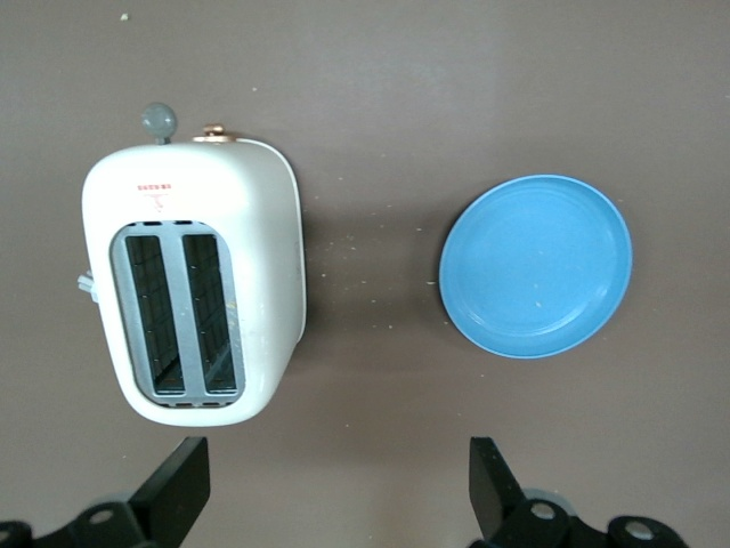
From the lens, the toaster at (x=192, y=291) is about 326 millimeters away.
The real-world distance between point (x=561, y=436) and the toaster at (x=192, y=291) is approximately 466 millimeters.
Of the two, point (x=38, y=114) and point (x=561, y=436), the one nearest the camera is point (x=38, y=114).
From the viewpoint of this photo, point (x=217, y=136) is 389 millimeters away.
Point (x=217, y=136) and point (x=38, y=114) are 204 millimeters apart.
The depth at point (x=276, y=151) is 434 millimeters.
